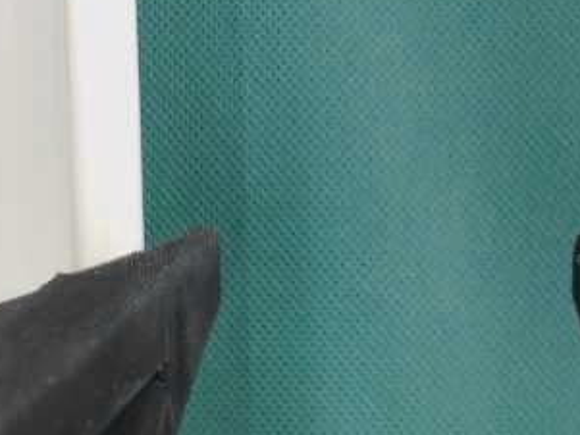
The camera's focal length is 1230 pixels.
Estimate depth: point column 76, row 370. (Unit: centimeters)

10.9 cm

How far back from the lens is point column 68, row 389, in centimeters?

10.6 cm

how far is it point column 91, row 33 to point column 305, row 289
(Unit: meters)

0.064 m

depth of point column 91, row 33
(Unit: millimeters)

186 mm

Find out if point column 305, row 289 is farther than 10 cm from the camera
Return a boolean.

true

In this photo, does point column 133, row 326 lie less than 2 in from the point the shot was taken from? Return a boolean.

false

